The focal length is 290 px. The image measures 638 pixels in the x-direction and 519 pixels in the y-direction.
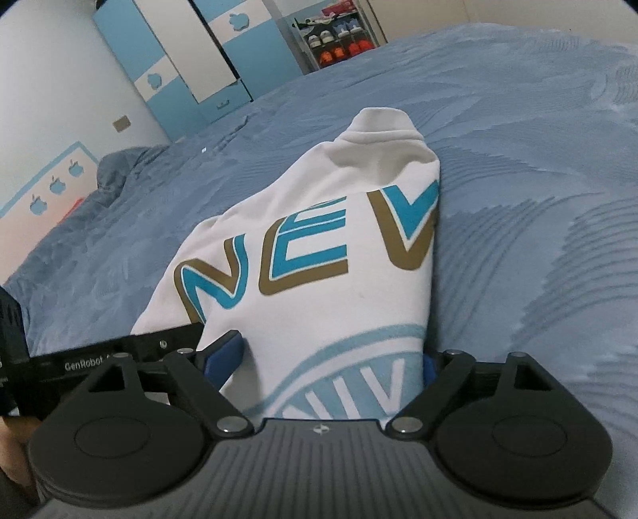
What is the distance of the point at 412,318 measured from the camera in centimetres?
11.4

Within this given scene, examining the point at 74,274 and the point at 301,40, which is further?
the point at 301,40

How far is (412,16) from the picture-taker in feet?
5.266

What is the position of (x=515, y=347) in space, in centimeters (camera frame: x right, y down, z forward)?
(7.4, 3.0, 9.3)

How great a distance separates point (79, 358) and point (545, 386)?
208 millimetres

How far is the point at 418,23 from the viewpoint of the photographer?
64.50 inches

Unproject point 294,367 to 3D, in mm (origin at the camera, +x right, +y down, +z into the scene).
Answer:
(-10, 41, 118)

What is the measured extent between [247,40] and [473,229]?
2.098 metres

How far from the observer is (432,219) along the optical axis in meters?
0.149

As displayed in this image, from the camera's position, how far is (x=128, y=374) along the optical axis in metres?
0.069

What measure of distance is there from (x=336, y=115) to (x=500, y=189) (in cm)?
28.5

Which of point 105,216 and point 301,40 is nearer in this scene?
point 105,216

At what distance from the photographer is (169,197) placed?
21.10 inches

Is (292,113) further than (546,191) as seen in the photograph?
Yes

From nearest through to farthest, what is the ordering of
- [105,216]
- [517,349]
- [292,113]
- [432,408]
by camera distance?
[432,408]
[517,349]
[292,113]
[105,216]

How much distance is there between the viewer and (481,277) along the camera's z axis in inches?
4.71

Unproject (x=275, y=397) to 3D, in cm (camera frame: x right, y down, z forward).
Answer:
(-1.8, 5.4, 11.8)

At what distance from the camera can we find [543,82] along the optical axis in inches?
7.90

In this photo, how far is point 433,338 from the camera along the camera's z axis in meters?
0.117

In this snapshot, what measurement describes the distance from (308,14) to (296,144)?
7.126 ft

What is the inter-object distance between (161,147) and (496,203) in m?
1.330

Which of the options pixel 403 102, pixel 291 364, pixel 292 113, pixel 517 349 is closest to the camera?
pixel 517 349
